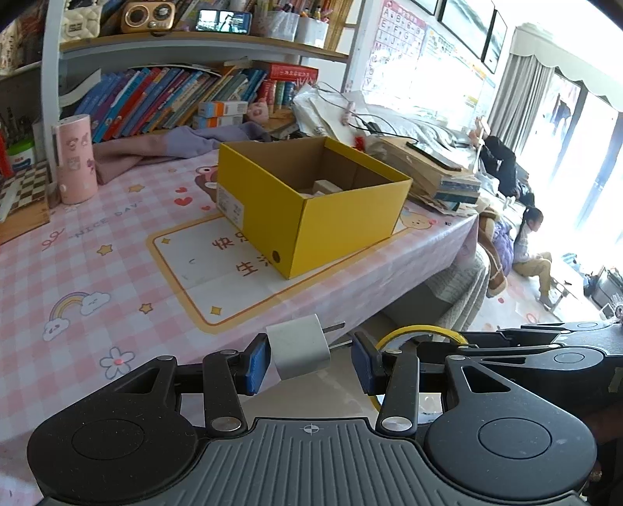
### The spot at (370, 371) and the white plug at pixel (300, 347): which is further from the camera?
white plug at pixel (300, 347)

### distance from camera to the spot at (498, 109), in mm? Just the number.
2700

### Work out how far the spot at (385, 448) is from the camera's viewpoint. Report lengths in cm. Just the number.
5.1

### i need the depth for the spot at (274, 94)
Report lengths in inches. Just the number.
34.8

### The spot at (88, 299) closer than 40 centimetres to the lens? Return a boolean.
True

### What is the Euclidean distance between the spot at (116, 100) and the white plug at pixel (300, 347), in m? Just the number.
0.789

